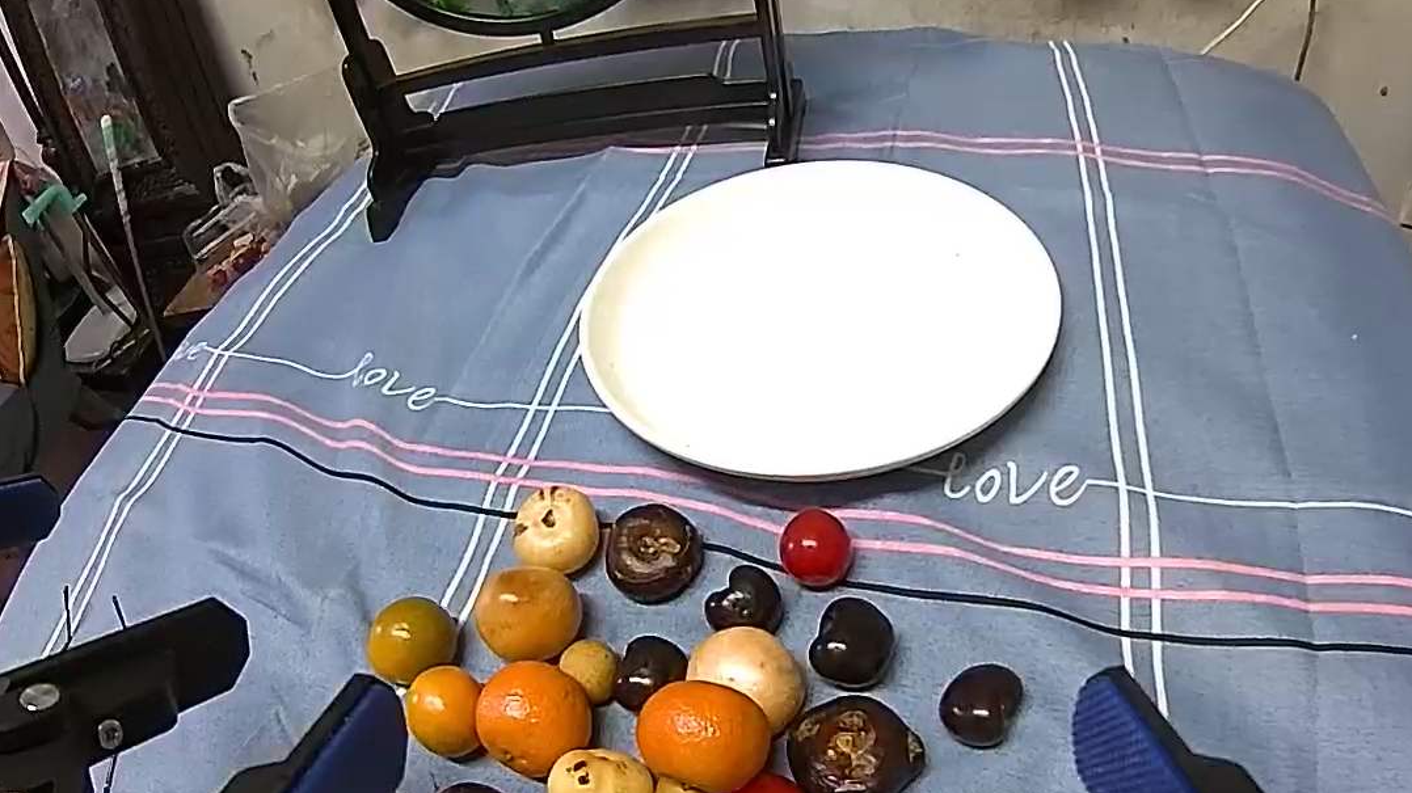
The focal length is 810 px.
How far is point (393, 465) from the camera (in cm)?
42.9
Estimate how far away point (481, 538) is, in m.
0.391
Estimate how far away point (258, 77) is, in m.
1.384
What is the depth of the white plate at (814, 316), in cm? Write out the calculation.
True size ≈ 25.5 cm
Edges: (581, 320), (1059, 320)
Size in the image = 1059 − 581 = 478 px
Depth = focal length × true size ÷ size in the image = 810 × 25.5 ÷ 478 = 43.2 cm
